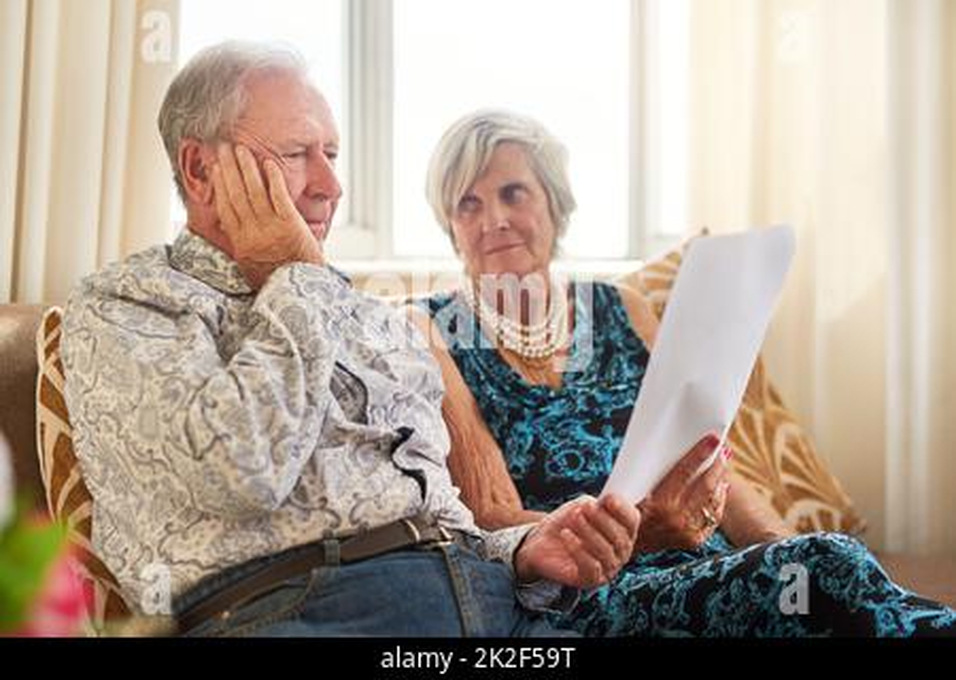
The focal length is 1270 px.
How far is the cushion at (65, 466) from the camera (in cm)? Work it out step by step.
Endpoints: (41, 319), (108, 622)
Physical span ≈ 32.9 cm
Span in pixels = √((108 - 41)² + (622 - 319)²) = 310 px
Distance from the camera = focal length · physical span / span in pixels = 1270 · 32.9 / 310 = 134.8 cm
